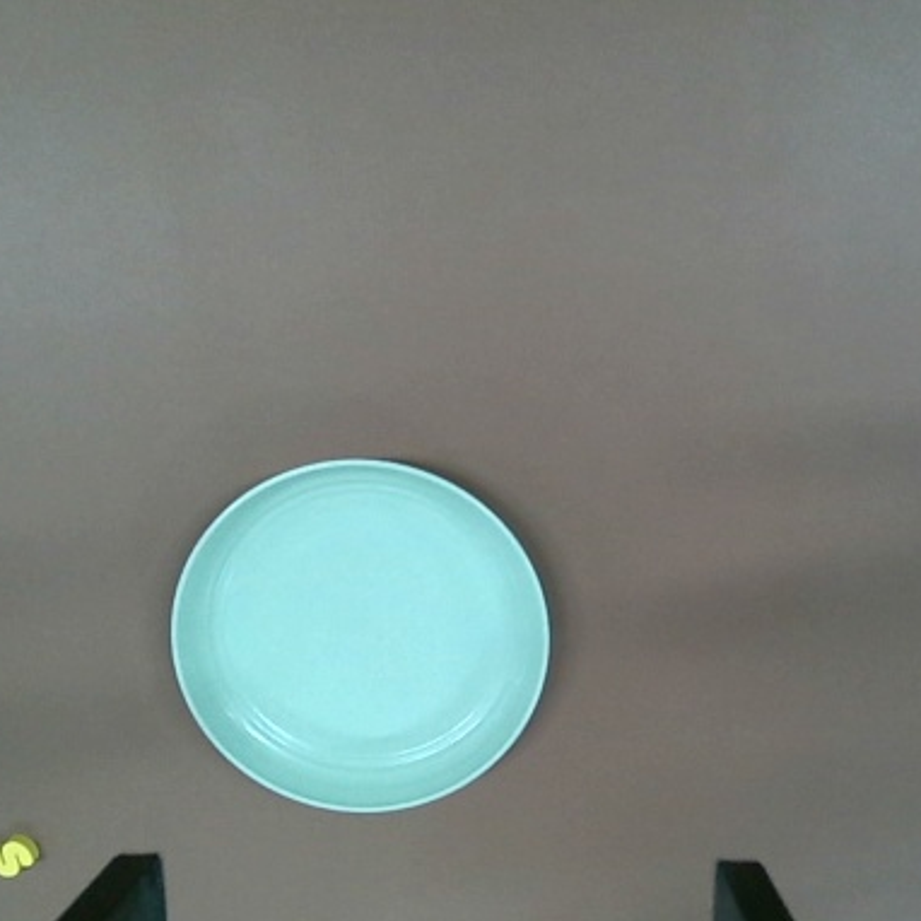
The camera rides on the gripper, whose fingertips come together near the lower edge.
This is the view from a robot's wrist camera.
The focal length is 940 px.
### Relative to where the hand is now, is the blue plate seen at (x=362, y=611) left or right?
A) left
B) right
A

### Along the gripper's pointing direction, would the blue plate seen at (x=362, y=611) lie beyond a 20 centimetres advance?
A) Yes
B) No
A

